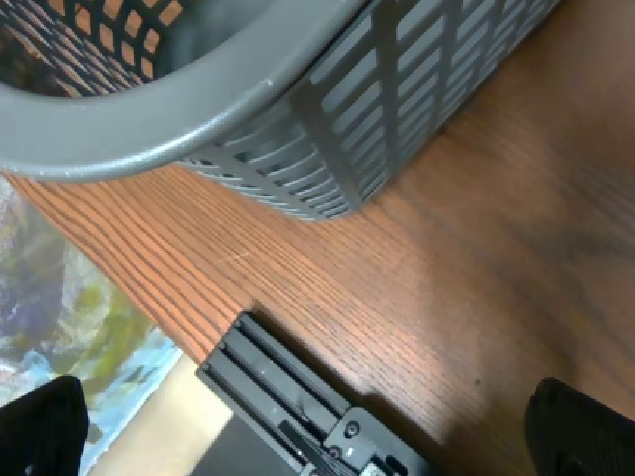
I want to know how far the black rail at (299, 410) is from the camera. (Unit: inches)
Depth: 13.1 in.
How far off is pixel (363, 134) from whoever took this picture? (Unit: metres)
Roughly 0.214 m.
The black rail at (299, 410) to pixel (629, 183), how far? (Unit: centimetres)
Around 27.7 cm, point to point.
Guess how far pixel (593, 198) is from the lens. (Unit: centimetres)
33.8 cm.
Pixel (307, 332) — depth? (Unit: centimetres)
36.2 cm, roughly.
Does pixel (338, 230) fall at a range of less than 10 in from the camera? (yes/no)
No.
